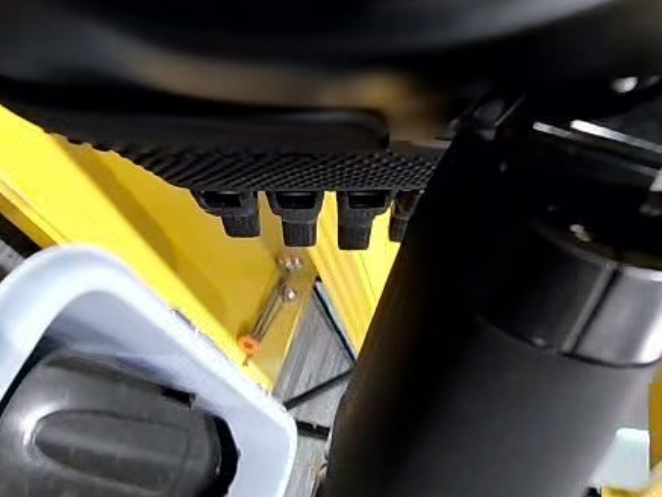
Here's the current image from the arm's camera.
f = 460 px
pixel (600, 402) depth (from camera) (cm) = 6.5
measured distance pixel (102, 476) to pixel (656, 17) (cm) = 47.4
pixel (656, 17) depth estimate (cm) = 4.6
pixel (635, 268) depth (from camera) (cm) = 5.6
measured depth of pixel (340, 479) (cm) = 9.0
depth reading for pixel (500, 429) (cm) = 6.9
